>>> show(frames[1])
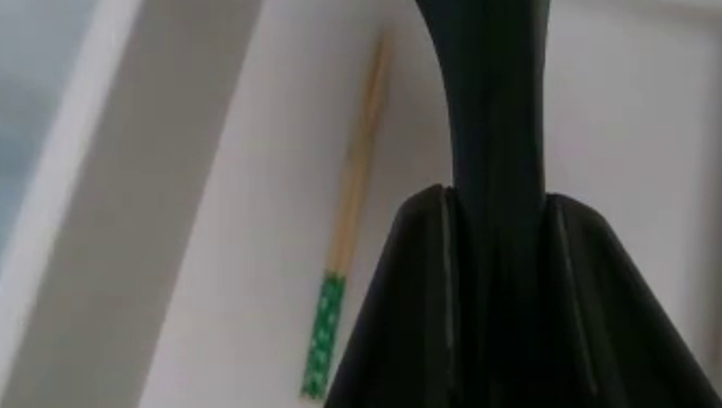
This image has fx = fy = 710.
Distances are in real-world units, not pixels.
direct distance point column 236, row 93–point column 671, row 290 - 10.2 inches
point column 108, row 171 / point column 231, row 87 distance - 4.4 inches
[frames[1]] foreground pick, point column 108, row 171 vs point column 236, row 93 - Point column 108, row 171
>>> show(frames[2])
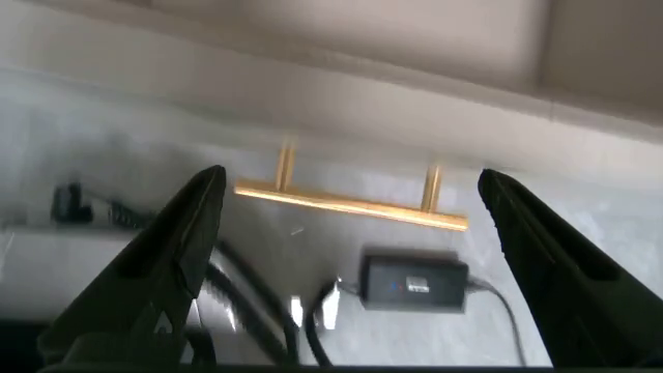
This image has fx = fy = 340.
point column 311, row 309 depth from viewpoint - 25.8 inches
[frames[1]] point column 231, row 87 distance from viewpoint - 15.5 inches
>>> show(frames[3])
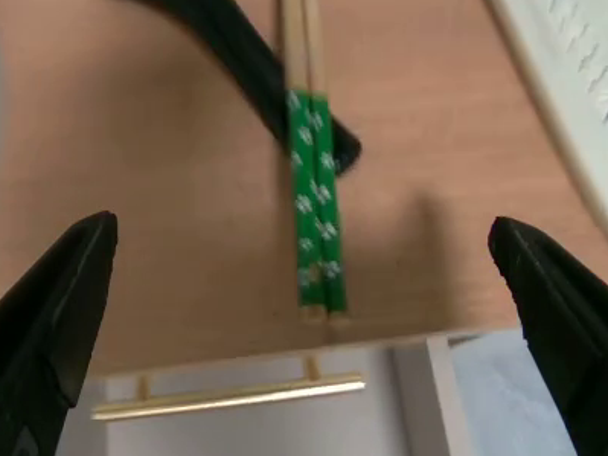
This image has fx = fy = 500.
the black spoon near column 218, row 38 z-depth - 6.7 inches
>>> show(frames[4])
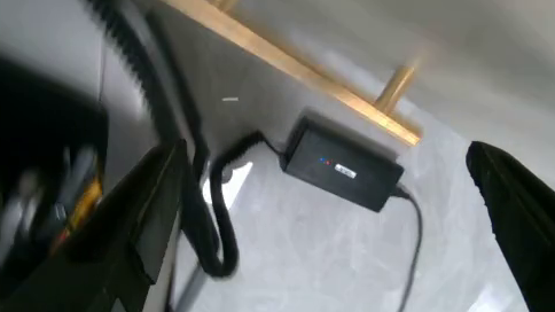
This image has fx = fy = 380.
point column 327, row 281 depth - 30.2 inches
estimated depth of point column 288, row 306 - 30.7 inches
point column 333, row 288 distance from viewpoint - 30.5 inches
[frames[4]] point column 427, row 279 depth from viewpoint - 31.2 inches
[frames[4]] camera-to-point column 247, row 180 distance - 26.4 inches
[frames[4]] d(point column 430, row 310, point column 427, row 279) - 3.6 inches
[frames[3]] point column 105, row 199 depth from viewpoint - 6.1 inches
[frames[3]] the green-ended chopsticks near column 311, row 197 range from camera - 6.0 inches
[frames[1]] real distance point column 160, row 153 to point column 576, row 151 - 8.4 inches
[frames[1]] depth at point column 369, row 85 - 15.3 inches
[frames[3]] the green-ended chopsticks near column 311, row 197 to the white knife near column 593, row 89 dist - 4.1 inches
